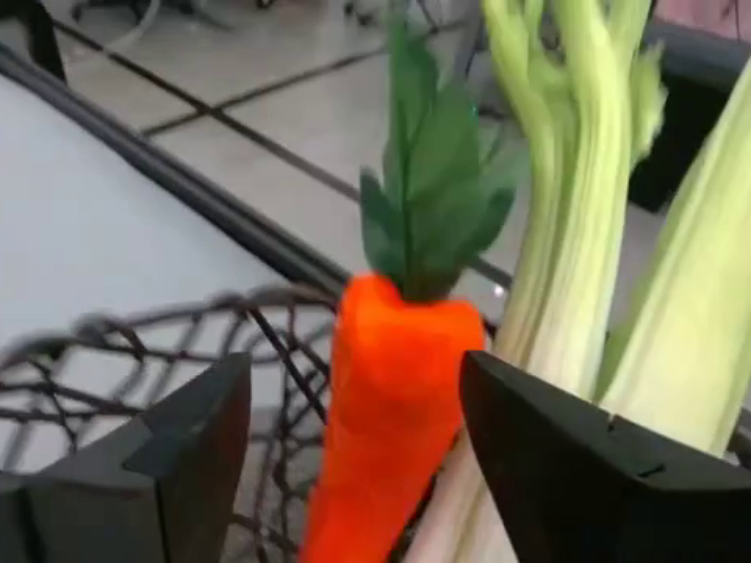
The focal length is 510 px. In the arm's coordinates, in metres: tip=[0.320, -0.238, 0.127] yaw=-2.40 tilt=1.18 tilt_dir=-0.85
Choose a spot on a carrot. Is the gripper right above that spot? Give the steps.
Carrot: pixel (390, 393)
Going straight down, the gripper lands at: (337, 445)
Gap right in the picture ≈ 0.010 m
Gap up in the picture ≈ 0.004 m
Picture right, in the arm's axes = (cos(yaw), sin(yaw)) = (cos(-2.40), sin(-2.40)) = (-0.737, -0.675)
Picture up, in the arm's axes = (-sin(yaw), cos(yaw)) = (0.675, -0.737)
Move = gap right × picture right + gap up × picture up = 0.010 × (-0.737, -0.675) + 0.004 × (0.675, -0.737) = (-0.005, -0.010) m
Target = tip + move = (0.320, -0.238) + (-0.005, -0.010) = (0.315, -0.248) m
Distance to move = √((-0.005)² + (-0.010)²) = 0.011 m
Lined up (within 0.02 m)? 0.011 < 0.02, so yes
